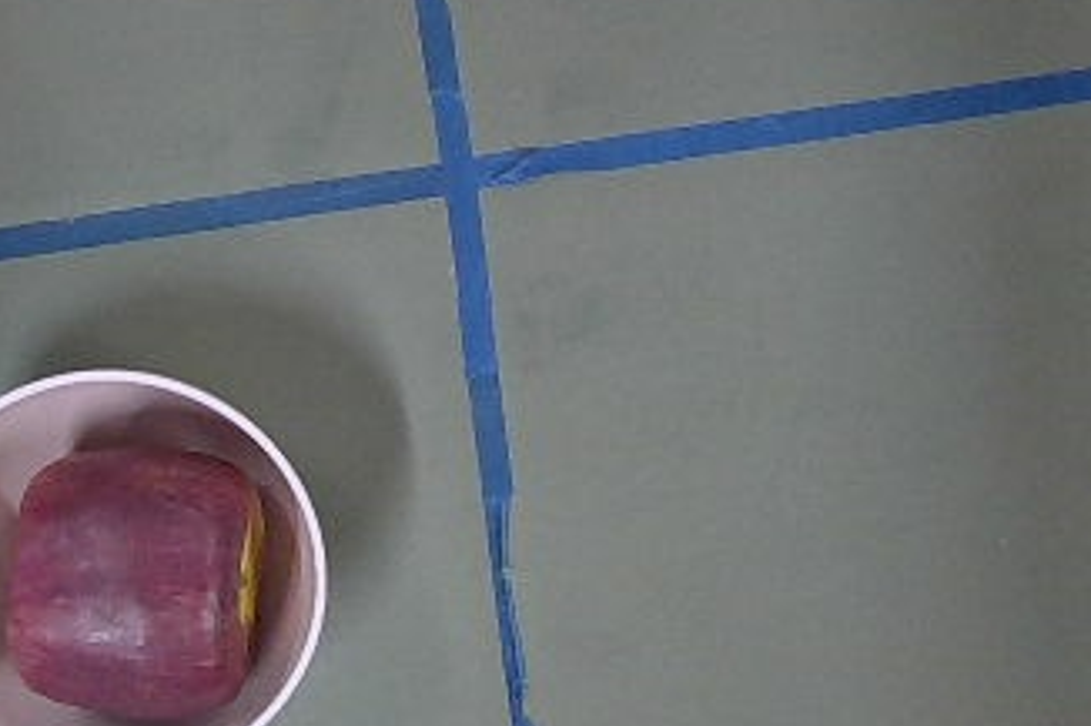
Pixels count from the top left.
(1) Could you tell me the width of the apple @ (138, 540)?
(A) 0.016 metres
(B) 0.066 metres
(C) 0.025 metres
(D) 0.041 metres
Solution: (B)
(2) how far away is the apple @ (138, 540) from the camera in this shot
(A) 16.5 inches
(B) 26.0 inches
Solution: (A)
